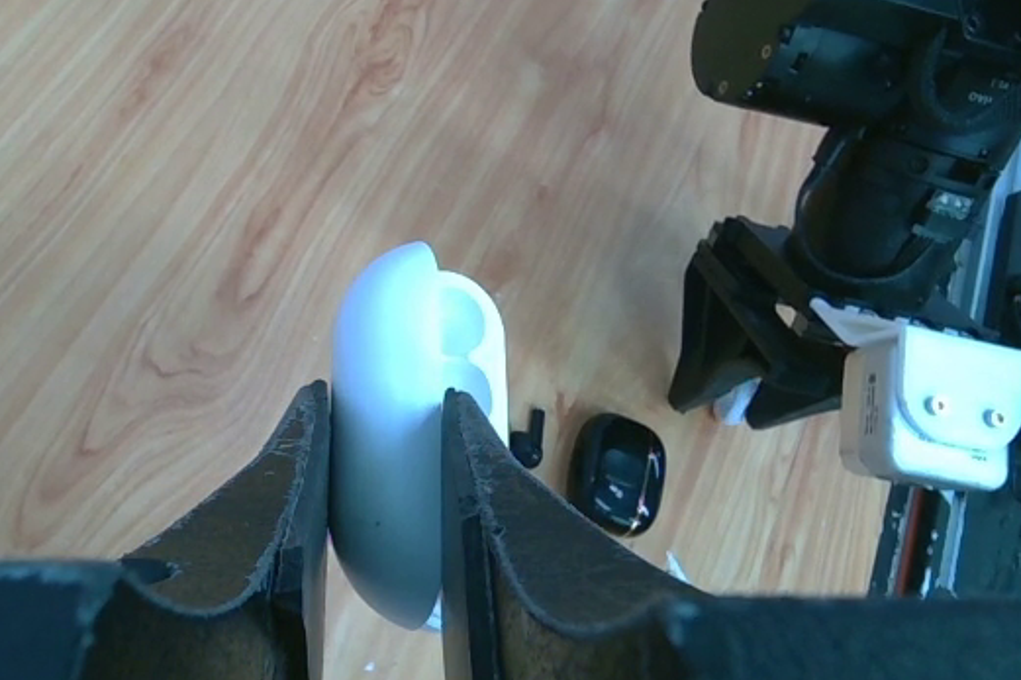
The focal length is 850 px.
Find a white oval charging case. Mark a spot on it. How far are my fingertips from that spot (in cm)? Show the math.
Where the fingertips would meet: at (391, 407), depth ~ 14.9 cm
White oval charging case: at (422, 330), depth ~ 13.8 cm
Ahead = object depth - fingertip depth = 13.8 - 14.9 = -1.1 cm
Right of the fingertips ~ 0.5 cm
Down from the fingertips ~ -1.4 cm
Total distance = sqrt(ahead**2 + right**2 + down**2) = sqrt((-1.1)**2 + 0.5**2 + (-1.4)**2) = 1.8 cm
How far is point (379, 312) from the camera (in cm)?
13.9
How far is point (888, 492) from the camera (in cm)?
47.1
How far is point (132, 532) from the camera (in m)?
0.31
